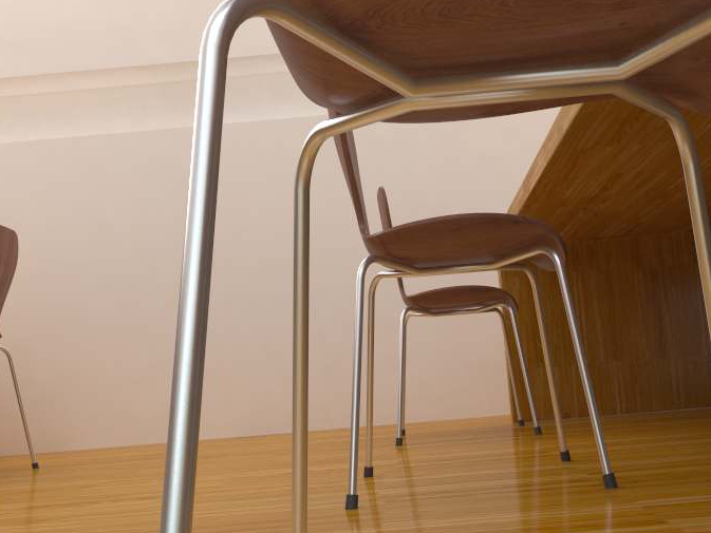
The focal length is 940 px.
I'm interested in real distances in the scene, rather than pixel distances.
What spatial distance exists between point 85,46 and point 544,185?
2.39 meters

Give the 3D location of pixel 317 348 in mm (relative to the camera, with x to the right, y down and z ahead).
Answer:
(-144, 314, 3561)

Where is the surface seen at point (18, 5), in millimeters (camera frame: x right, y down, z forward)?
(-1321, -1022, 3801)

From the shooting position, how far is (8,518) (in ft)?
5.01

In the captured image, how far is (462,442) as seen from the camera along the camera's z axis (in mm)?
2310

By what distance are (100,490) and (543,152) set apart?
1103 mm

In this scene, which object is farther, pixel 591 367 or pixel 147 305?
pixel 147 305

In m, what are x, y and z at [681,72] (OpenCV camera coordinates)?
(0.21, -0.13, 0.60)

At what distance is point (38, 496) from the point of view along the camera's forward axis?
1.86 meters

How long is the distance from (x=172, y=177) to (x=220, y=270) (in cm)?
41

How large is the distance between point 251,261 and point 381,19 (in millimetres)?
3169

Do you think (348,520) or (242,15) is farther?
(348,520)

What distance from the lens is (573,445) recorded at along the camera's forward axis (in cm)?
196

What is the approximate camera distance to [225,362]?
11.7 feet

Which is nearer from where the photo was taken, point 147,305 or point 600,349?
point 600,349

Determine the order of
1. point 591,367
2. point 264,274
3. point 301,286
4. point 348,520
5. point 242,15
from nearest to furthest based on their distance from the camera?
point 242,15, point 301,286, point 348,520, point 591,367, point 264,274

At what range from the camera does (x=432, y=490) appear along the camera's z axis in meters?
1.41

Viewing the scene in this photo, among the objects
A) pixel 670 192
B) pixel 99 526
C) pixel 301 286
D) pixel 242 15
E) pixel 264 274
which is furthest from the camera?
pixel 264 274

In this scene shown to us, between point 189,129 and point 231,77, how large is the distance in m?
0.37

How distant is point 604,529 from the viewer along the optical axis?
960mm

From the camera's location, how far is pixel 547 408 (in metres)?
2.91

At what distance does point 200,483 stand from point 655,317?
5.49ft

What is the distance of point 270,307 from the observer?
3591mm
